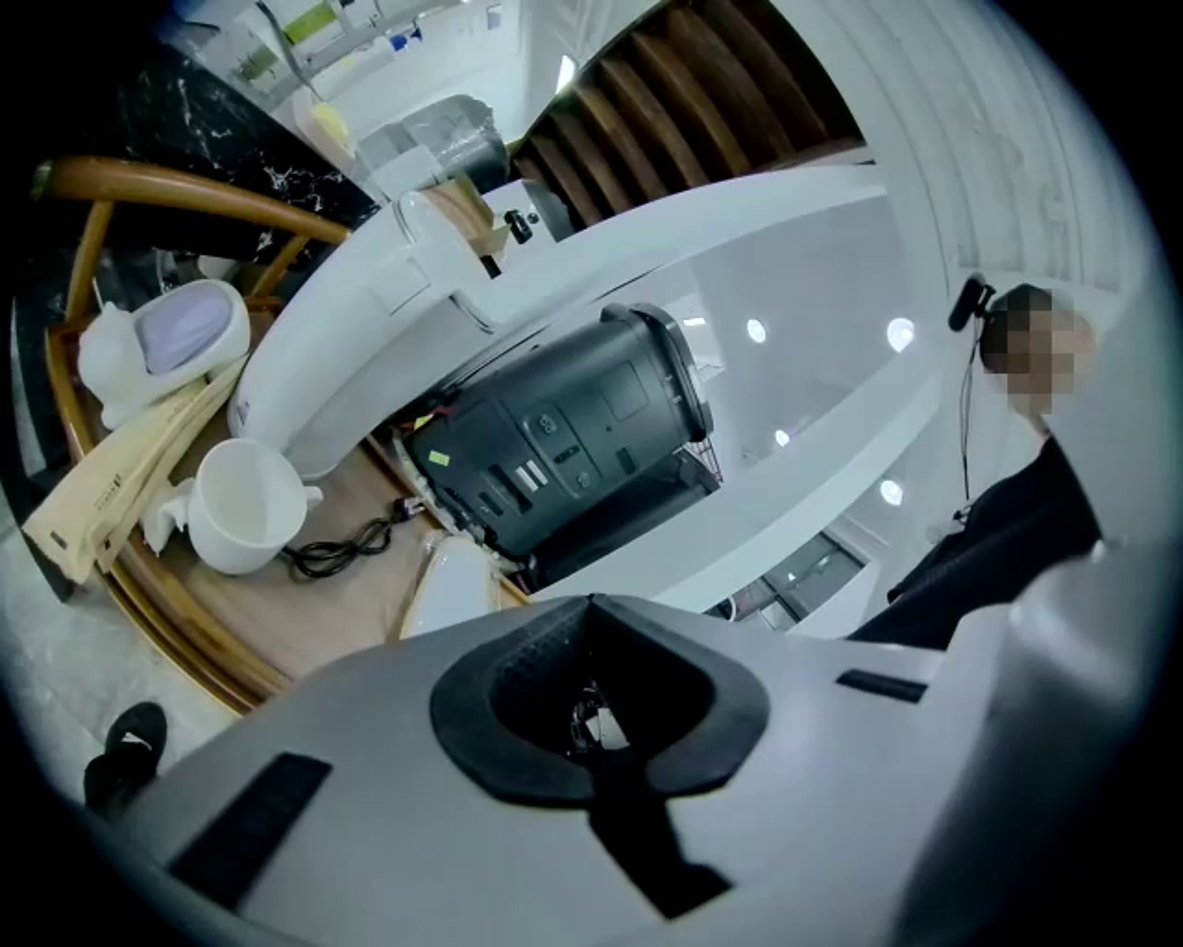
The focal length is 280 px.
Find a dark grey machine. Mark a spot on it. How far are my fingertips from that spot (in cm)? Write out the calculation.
Where the fingertips would meet: at (609, 594), depth ~ 11.0 cm
Dark grey machine: at (548, 435), depth ~ 83.7 cm
Ahead = object depth - fingertip depth = 83.7 - 11.0 = 72.7 cm
Right of the fingertips ~ -13.7 cm
Down from the fingertips ~ -14.7 cm
Total distance = sqrt(ahead**2 + right**2 + down**2) = sqrt(72.7**2 + (-13.7)**2 + (-14.7)**2) = 75.4 cm
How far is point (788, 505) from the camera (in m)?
0.725
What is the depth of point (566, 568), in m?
1.210
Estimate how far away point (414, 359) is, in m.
0.185
